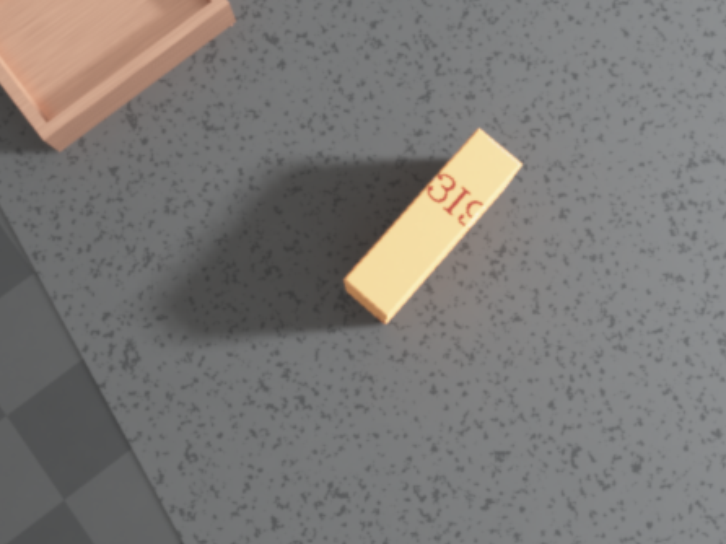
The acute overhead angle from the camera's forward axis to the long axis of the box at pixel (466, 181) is 44 degrees.
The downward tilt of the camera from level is 82 degrees.
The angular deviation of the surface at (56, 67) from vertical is 90 degrees.
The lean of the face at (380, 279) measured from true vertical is 90 degrees.
